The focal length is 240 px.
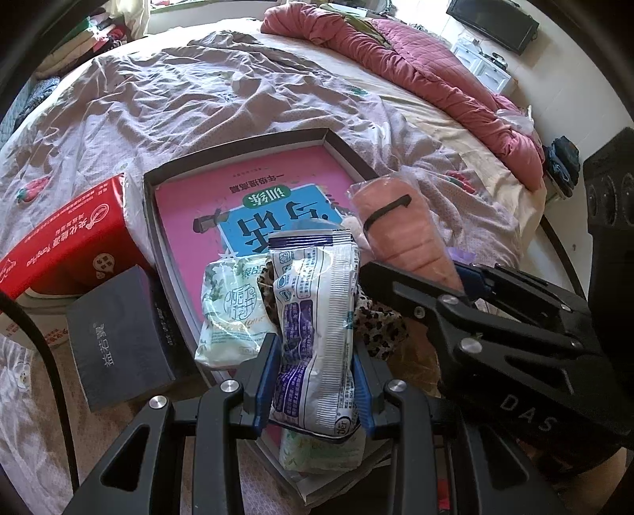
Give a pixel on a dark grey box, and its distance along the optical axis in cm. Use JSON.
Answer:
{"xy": [114, 332], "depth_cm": 10.4}

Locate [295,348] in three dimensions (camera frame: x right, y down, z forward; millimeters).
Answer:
(-9, 32, 105)

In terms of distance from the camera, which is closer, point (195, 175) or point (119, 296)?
point (119, 296)

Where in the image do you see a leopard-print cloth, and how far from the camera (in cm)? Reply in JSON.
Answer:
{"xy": [380, 328], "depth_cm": 12.5}

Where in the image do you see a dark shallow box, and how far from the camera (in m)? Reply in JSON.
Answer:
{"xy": [253, 152], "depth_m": 0.241}

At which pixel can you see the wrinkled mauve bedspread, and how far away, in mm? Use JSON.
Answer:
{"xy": [222, 91], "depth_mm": 330}

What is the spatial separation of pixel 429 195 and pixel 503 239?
162 millimetres

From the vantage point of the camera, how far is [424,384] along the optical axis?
140mm

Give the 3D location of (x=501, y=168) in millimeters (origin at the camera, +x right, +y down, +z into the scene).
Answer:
(502, -290, 460)

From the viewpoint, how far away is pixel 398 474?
0.043 meters

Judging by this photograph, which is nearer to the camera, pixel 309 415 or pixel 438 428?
pixel 438 428

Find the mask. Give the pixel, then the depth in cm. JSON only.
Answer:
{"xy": [399, 234], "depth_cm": 11.5}

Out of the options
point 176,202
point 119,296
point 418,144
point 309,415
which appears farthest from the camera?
point 418,144

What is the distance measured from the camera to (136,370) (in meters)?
0.101

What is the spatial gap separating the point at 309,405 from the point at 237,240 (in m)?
0.155

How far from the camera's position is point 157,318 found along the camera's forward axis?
0.121m

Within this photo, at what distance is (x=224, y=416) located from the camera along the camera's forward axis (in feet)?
0.202

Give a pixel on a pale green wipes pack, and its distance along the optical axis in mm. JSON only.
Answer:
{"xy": [230, 306], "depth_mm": 145}

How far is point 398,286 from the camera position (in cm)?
10.3

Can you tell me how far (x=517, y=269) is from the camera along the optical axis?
1.033 feet

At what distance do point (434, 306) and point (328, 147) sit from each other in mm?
261

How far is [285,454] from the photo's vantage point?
120 millimetres

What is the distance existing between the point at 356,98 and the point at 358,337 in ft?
1.574
